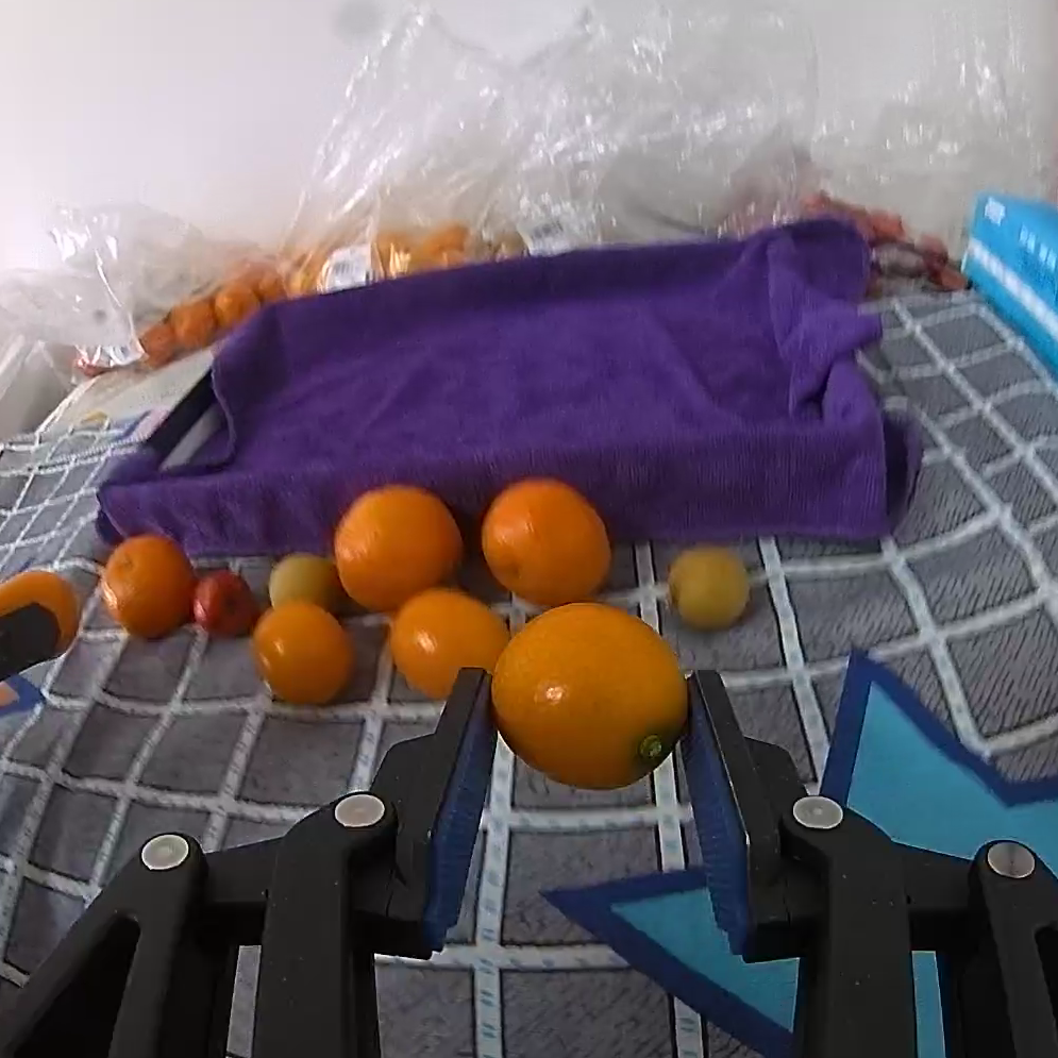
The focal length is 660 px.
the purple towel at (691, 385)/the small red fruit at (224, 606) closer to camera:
The small red fruit.
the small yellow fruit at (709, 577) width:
2.4 centimetres.
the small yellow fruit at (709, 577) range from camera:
18.7 centimetres.
